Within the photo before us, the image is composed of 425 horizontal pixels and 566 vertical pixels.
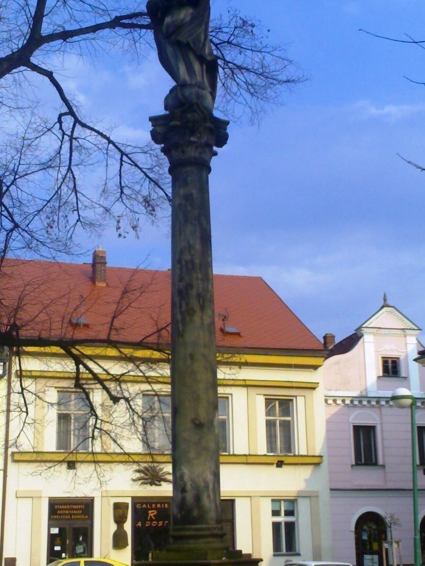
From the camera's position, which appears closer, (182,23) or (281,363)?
(182,23)

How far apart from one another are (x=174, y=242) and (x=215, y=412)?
1761mm

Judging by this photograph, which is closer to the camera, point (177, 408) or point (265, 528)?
point (177, 408)

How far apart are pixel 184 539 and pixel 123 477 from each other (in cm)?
2301

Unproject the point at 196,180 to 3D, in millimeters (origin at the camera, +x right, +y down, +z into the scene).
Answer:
(-158, -1027, 8685)

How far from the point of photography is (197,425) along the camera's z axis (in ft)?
25.5

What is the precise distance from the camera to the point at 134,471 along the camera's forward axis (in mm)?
29724

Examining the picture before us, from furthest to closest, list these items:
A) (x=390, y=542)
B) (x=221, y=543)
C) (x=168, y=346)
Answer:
1. (x=390, y=542)
2. (x=168, y=346)
3. (x=221, y=543)

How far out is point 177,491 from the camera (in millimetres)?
7699

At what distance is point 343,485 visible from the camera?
3512 centimetres

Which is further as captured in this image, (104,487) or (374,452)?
(374,452)

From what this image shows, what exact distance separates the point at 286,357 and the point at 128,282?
19.4 m

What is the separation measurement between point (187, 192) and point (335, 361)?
29.0 meters

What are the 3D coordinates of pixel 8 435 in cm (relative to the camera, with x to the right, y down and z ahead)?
(-641, 478, 2663)

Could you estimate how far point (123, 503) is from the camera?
29.4m

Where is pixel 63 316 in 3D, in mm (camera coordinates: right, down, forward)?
(-2459, 558, 14157)

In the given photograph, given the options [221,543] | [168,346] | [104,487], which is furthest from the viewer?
[104,487]

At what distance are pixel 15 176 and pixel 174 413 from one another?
6.53 metres

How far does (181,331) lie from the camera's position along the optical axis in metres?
8.13

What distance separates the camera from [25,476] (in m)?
28.4

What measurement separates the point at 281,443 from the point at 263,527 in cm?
329

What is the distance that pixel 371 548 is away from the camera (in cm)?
3474

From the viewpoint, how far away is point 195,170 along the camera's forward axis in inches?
343
